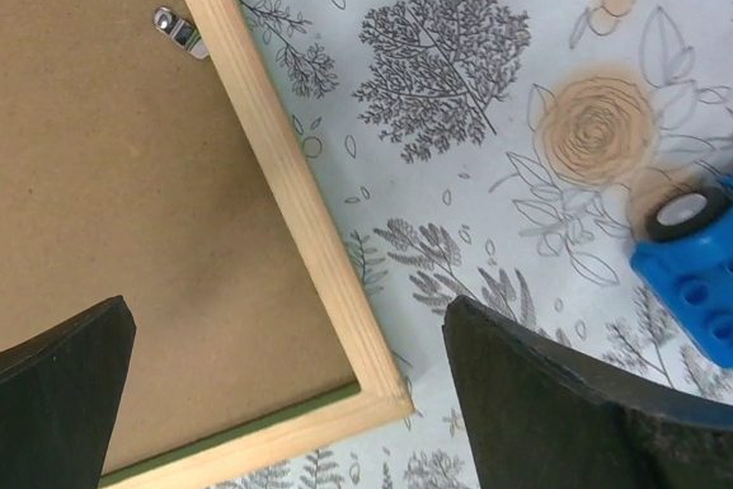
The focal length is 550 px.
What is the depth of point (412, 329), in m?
0.21
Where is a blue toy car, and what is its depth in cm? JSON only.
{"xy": [727, 261], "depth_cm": 17.5}
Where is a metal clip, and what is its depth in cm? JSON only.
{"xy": [178, 28], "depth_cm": 18.7}
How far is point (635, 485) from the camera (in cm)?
6.6
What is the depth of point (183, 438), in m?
0.22
